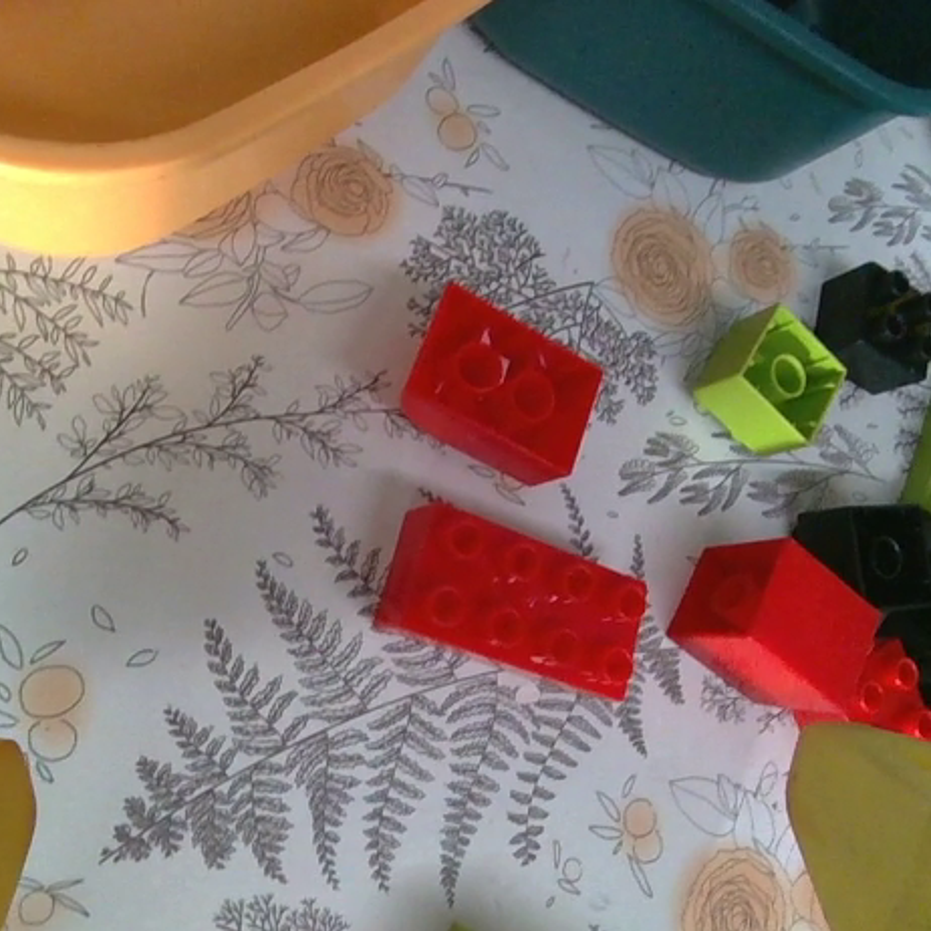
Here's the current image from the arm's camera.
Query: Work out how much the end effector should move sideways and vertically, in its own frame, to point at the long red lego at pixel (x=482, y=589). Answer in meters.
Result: Right by 0.019 meters, then down by 0.031 meters.
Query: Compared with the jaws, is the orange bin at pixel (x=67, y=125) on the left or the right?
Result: Left.
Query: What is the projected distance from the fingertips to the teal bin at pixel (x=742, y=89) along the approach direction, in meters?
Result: 0.168 meters.
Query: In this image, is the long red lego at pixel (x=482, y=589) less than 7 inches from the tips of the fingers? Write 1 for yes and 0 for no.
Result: 1
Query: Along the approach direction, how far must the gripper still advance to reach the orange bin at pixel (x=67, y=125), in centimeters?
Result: 13.3 centimeters.
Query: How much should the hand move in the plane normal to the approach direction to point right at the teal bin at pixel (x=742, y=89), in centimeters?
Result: Right by 9.2 centimeters, then up by 7.6 centimeters.
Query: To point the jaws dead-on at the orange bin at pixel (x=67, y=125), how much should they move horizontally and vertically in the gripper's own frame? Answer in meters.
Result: Left by 0.079 meters, then up by 0.068 meters.
